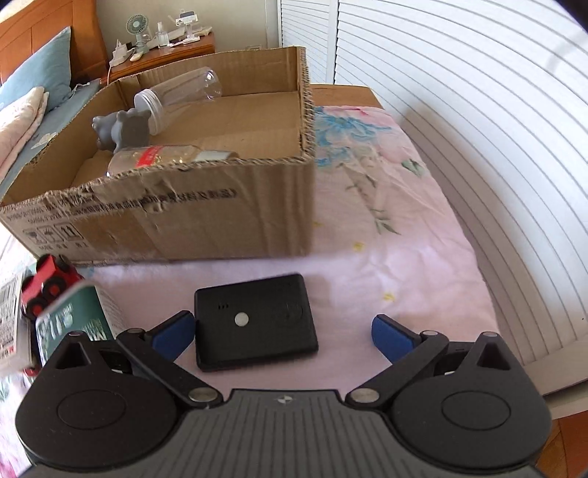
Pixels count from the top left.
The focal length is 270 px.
Euclidean distance the red-labelled bottle @ (165, 156) to the cardboard box @ (221, 206) (inches) = 2.4
excess range of pixel (440, 156) relative to pixel (276, 214) (inches) = 8.3
real distance the grey toy animal @ (123, 129) to pixel (130, 355) (inches) = 8.3
